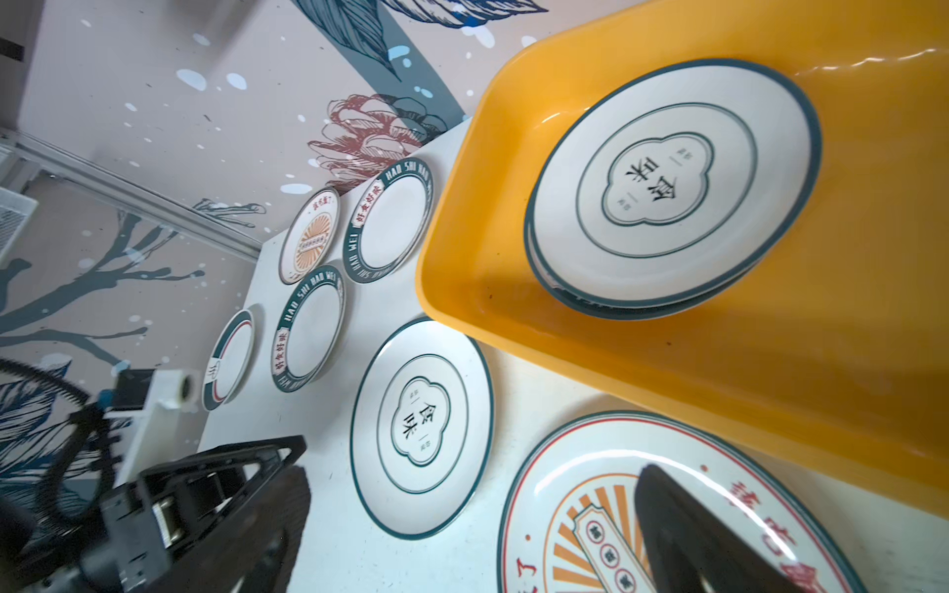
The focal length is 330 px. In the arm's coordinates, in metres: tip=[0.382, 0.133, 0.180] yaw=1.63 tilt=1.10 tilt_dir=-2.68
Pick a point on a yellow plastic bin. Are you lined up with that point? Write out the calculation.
Yellow plastic bin: pixel (805, 365)
Spot straight below the gripper: (624, 481)
Error right in the picture ≈ 0.104 m
Error up in the picture ≈ 0.050 m
Picture right, in the arm's axes = (cos(yaw), sin(yaw)) = (cos(1.63), sin(1.63)) = (-0.059, 0.998)
Picture up, in the arm's axes = (-sin(yaw), cos(yaw)) = (-0.998, -0.059)
Move = error right * picture right + error up * picture up = 0.104 * (-0.059, 0.998) + 0.050 * (-0.998, -0.059) = (-0.056, 0.101) m
New position = tip + move = (0.382, 0.133) + (-0.056, 0.101) = (0.326, 0.234) m
Length of the move = sqrt((-0.056)^2 + 0.101^2) = 0.115 m
Lined up (within 0.02 m)? 0.115 >= 0.02, so no
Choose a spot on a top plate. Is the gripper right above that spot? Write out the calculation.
Top plate: pixel (687, 163)
Spot straight below the gripper: (624, 481)
Error right in the picture ≈ 0.087 m
Error up in the picture ≈ 0.181 m
Picture right, in the arm's axes = (cos(yaw), sin(yaw)) = (cos(1.63), sin(1.63)) = (-0.059, 0.998)
Picture up, in the arm's axes = (-sin(yaw), cos(yaw)) = (-0.998, -0.059)
Move = error right * picture right + error up * picture up = 0.087 * (-0.059, 0.998) + 0.181 * (-0.998, -0.059) = (-0.186, 0.076) m
New position = tip + move = (0.382, 0.133) + (-0.186, 0.076) = (0.196, 0.209) m
Length of the move = sqrt((-0.186)^2 + 0.076^2) = 0.201 m
Lined up (within 0.02 m)? 0.201 >= 0.02, so no
